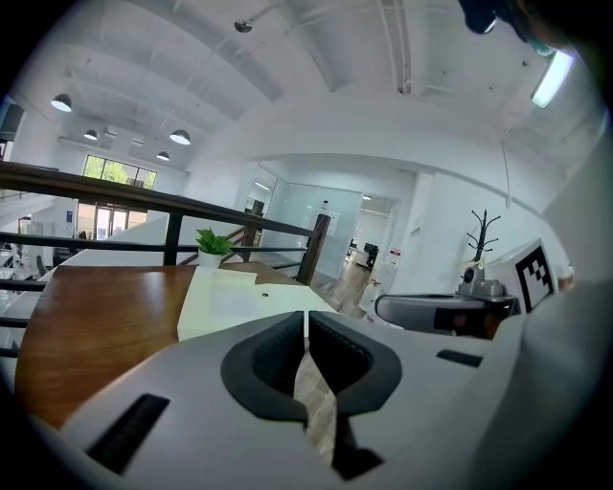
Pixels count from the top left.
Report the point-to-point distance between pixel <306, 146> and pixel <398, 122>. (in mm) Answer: 1407 millimetres
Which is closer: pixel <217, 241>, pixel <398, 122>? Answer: Pixel <217, 241>
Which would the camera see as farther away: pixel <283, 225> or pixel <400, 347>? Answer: Pixel <283, 225>
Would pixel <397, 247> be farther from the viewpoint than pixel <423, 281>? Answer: Yes
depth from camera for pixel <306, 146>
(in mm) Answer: 2062 millimetres
